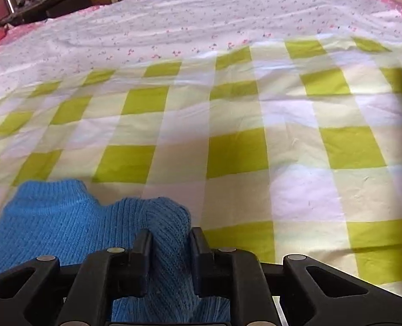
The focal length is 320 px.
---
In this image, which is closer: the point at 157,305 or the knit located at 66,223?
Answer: point at 157,305
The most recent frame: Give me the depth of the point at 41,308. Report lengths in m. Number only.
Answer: 0.066
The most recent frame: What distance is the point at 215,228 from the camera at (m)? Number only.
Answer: 0.234
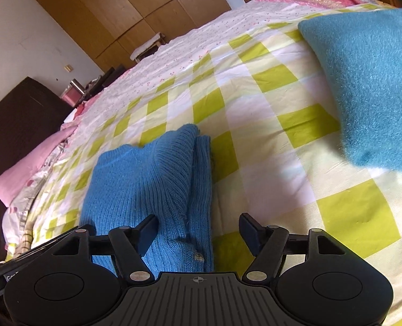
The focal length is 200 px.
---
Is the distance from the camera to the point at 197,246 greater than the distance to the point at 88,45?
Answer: no
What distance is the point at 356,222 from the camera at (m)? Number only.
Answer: 0.106
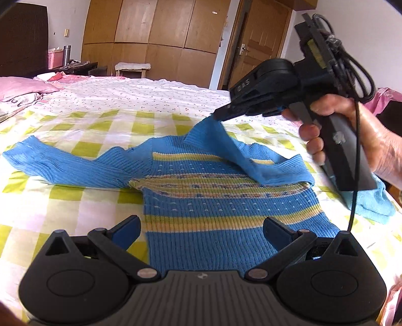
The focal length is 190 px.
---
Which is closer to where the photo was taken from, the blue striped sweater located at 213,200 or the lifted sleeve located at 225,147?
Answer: blue striped sweater
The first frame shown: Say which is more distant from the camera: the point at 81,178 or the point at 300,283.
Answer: point at 81,178
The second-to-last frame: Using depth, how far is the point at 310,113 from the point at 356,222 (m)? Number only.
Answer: 0.127
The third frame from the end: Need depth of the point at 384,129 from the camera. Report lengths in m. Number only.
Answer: 0.284
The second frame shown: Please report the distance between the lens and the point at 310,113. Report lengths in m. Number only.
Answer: 0.189
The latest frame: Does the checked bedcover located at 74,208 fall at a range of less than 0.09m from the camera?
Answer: no
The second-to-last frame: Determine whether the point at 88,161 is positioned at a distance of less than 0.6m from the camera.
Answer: yes
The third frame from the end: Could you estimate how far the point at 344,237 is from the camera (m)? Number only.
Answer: 0.208
